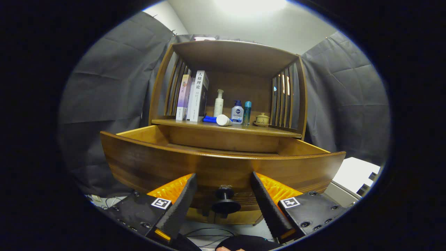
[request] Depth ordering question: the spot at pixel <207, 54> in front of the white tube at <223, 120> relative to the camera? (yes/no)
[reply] No
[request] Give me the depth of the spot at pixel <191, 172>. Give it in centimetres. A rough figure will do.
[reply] 13 centimetres
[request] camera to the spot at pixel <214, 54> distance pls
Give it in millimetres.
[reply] 406 millimetres
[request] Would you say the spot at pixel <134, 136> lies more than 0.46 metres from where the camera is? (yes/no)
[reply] No
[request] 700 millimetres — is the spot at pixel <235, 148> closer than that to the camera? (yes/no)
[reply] Yes
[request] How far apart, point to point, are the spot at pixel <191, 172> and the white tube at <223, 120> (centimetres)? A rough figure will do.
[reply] 24 centimetres
